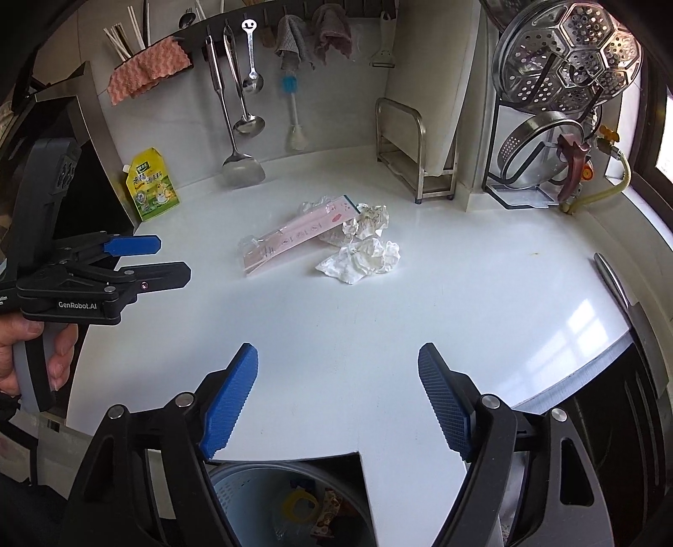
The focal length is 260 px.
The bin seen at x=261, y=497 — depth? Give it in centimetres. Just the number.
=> 35.3
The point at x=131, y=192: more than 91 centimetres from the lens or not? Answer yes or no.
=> No.
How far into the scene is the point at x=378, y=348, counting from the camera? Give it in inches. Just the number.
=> 10.5
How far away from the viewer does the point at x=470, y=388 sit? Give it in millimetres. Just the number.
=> 77
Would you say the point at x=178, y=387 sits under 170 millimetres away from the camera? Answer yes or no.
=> No.
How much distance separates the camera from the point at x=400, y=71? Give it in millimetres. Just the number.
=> 367
